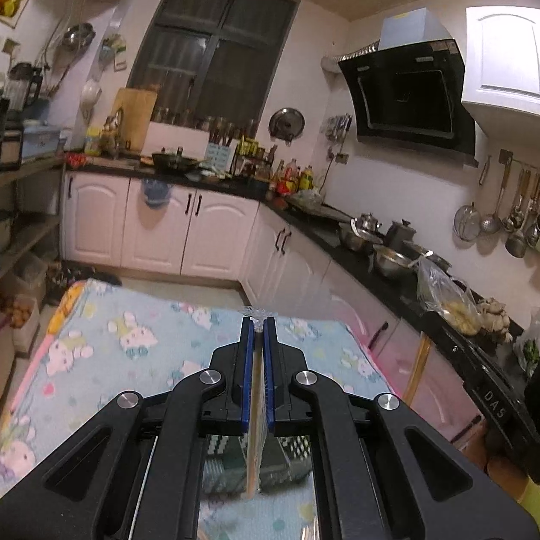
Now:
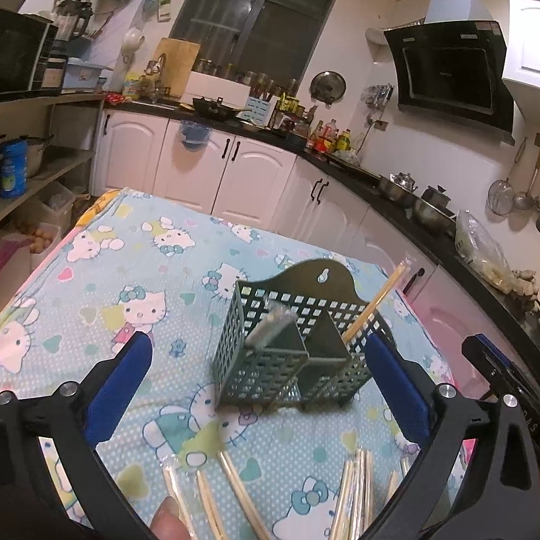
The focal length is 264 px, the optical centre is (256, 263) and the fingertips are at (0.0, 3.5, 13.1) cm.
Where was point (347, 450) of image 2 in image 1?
[304, 519]
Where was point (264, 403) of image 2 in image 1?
[229, 491]
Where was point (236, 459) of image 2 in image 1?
[210, 534]
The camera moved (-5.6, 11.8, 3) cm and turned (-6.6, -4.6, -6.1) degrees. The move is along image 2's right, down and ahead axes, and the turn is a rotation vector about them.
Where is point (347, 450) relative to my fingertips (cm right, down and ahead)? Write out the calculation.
In image 1: (304, 519)
Lens distortion: too large to triangulate
Depth ≈ 23.8 cm
Right of the camera ≈ 10.6 cm
Down from the camera ≈ 21.8 cm
Offset = (right, down, depth) − fingertips = (10.6, 21.8, 23.8) − (0.0, 3.5, 13.1) = (10.6, 18.3, 10.7) cm
Between the fingers? no
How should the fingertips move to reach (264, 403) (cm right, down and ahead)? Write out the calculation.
In image 1: (229, 491)
Lens distortion: too large to triangulate
Depth ≈ 26.3 cm
Right of the camera ≈ 0.9 cm
Down from the camera ≈ 15.5 cm
Offset = (right, down, depth) − fingertips = (0.9, 15.5, 26.3) − (0.0, 3.5, 13.1) = (0.9, 12.0, 13.2) cm
Between the fingers? no
